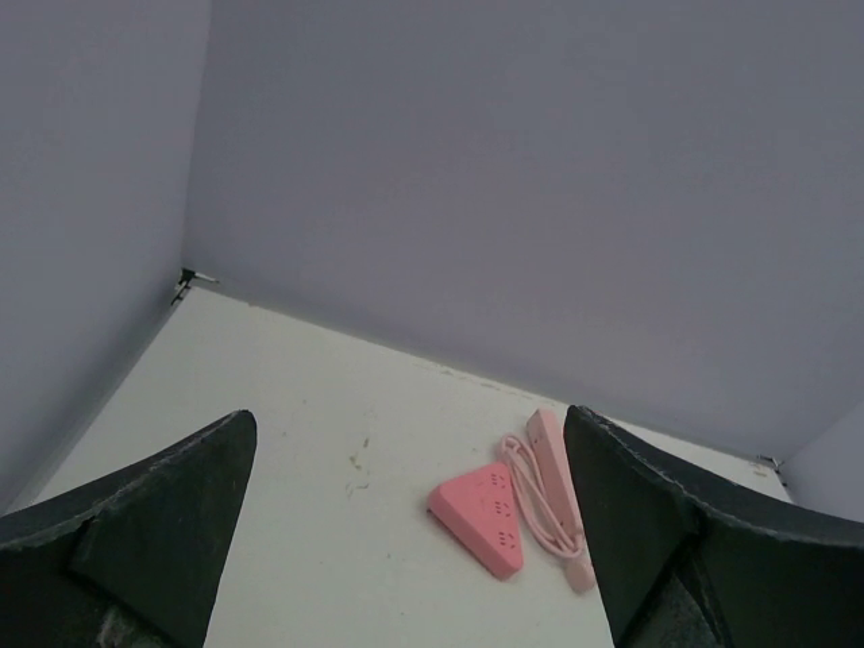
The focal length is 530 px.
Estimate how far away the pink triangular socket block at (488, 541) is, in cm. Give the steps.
True size ≈ 12.9 cm
Opposite edges: (462, 476), (504, 580)
Size in pixels = √((504 − 462)² + (580 − 476)²) = 112 px
Distance = focal length × true size ÷ size in pixels = 530 × 12.9 ÷ 112 = 61.0 cm
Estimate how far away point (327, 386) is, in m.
0.75
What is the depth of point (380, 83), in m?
0.65
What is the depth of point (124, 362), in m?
0.66
